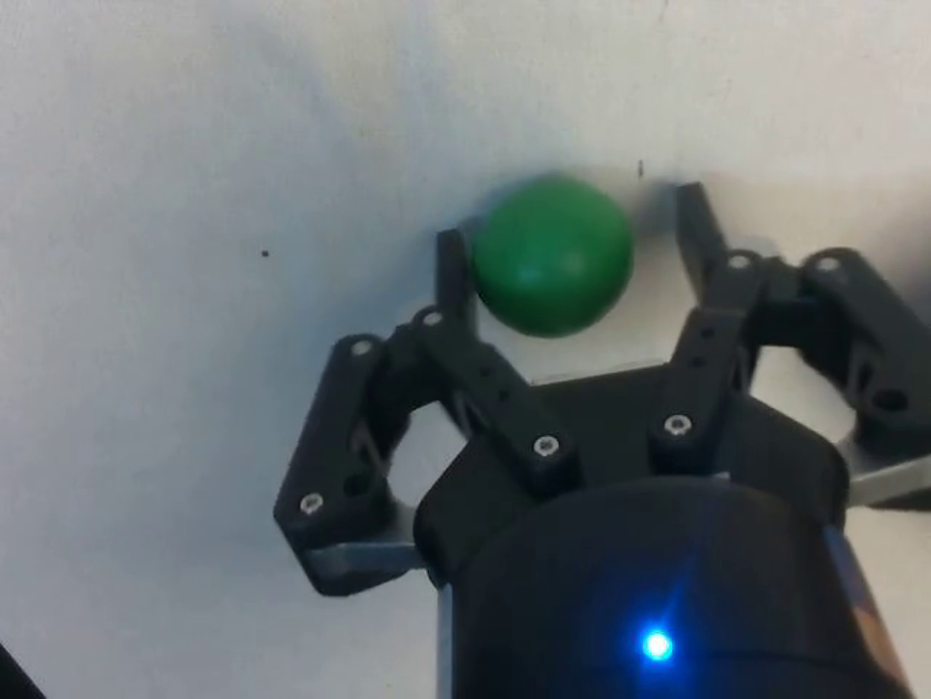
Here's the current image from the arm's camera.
the green ball - width	4.4 cm
range to the green ball	22.4 cm
